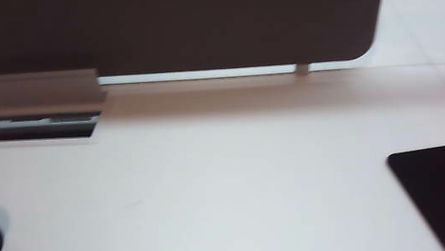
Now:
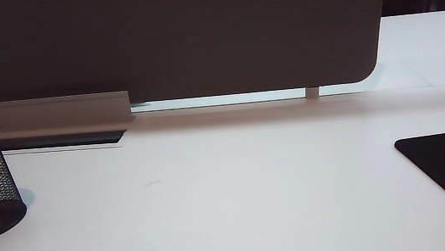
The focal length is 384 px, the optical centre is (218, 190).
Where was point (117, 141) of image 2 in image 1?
[89, 134]
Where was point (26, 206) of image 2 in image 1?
[3, 234]
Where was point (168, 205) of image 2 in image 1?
[151, 239]
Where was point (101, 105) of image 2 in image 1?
[69, 83]
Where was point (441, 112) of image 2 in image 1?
[438, 108]
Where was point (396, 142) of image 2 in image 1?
[389, 157]
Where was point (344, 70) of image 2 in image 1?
[340, 49]
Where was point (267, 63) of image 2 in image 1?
[256, 39]
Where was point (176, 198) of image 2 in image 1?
[158, 227]
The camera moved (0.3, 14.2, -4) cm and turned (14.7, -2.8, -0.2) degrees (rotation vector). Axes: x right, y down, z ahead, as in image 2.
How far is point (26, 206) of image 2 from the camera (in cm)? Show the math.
In image 1: (3, 234)
Lens distortion: small
Corrected for the turn = (3, 234) rotated by (-14.7, 2.8, 0.2) degrees = (14, 336)
Disparity in y = 336 - 206 = 130 px
Pixels from centre = 336 - 190 = 146 px
Depth = (focal length * move down - pixels from centre * move ahead) / disparity = (384 * 14.2 - 146 * (-4)) / 130 = (5452.8 - (-584)) / 130 = 6036.8 / 130 = 46.4 cm
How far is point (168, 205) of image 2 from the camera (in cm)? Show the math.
In image 1: (151, 239)
Lens distortion: small
Corrected for the turn = (151, 239) rotated by (-14.7, 2.8, 0.2) degrees = (166, 344)
Disparity in y = 344 - 205 = 139 px
Pixels from centre = 344 - 190 = 154 px
Depth = (focal length * move down - pixels from centre * move ahead) / disparity = (384 * 14.2 - 154 * (-4)) / 139 = (5452.8 - (-616)) / 139 = 6068.8 / 139 = 43.7 cm
